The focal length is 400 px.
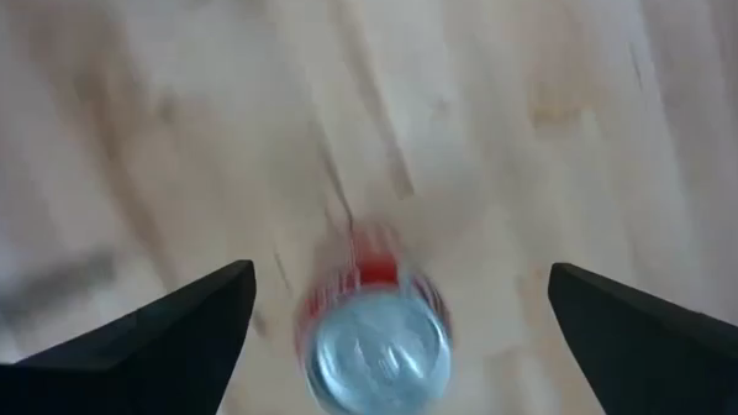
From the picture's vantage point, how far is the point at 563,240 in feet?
0.89

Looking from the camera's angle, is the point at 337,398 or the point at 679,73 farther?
the point at 679,73

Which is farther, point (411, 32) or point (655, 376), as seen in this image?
point (411, 32)

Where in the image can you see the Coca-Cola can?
[374,341]

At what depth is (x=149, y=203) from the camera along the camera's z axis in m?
0.26

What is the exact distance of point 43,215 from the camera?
25.3cm

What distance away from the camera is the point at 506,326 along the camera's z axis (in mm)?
279

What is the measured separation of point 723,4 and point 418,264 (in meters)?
0.26

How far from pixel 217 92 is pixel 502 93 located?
179mm

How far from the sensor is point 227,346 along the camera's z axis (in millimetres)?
88

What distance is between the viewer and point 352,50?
0.25 meters

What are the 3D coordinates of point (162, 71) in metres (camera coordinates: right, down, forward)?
(-0.127, -0.084, 0.243)

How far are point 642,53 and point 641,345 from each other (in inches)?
9.90

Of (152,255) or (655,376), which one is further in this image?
(152,255)

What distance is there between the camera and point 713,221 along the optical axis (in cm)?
27.4

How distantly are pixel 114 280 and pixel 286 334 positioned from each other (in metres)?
0.12

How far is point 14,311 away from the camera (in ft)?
0.86

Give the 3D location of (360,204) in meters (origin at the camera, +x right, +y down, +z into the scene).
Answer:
(-0.005, -0.002, 0.261)
